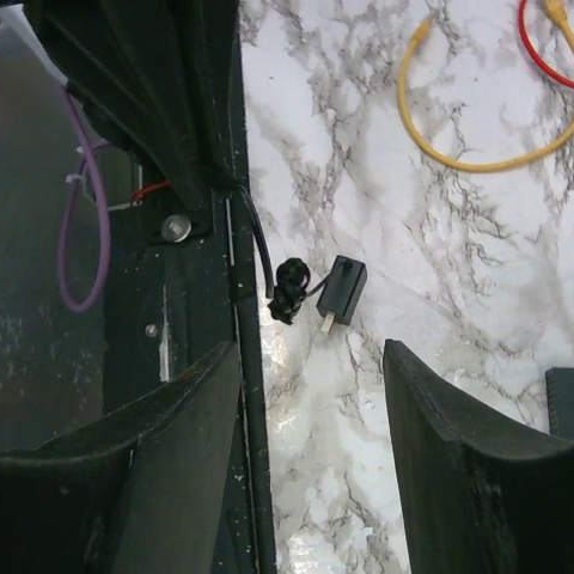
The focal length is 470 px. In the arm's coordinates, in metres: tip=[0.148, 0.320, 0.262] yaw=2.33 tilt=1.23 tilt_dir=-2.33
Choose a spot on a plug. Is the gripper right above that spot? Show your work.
Plug: at (347, 278)
Going straight down, the gripper lands at: (362, 420)
Offset right in the image ≈ -0.006 m
Offset up in the image ≈ 0.111 m
Image right, in the arm's axes = (cos(yaw), sin(yaw)) = (cos(2.33), sin(2.33)) = (-0.688, 0.725)
Image up, in the arm's axes = (-sin(yaw), cos(yaw)) = (-0.725, -0.688)
Move = offset right × image right + offset up × image up = -0.006 × (-0.688, 0.725) + 0.111 × (-0.725, -0.688) = (-0.076, -0.081) m
New position = tip + move = (0.148, 0.320) + (-0.076, -0.081) = (0.072, 0.239) m
Length of the move = √((-0.076)² + (-0.081)²) = 0.111 m
Lined up (within 0.02 m)? 0.111 ≥ 0.02, so no
